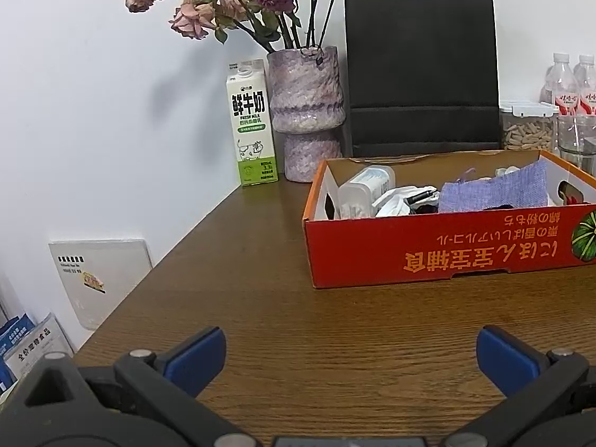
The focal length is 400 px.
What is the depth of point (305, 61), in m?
0.611
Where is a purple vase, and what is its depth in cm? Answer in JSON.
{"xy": [306, 110], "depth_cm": 64.5}
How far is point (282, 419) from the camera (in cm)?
23.3
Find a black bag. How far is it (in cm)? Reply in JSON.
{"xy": [421, 73], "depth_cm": 61.4}
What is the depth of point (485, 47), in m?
0.573
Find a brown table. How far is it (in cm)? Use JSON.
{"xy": [366, 317], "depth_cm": 33.0}
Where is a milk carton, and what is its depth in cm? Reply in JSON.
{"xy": [251, 123], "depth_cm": 69.1}
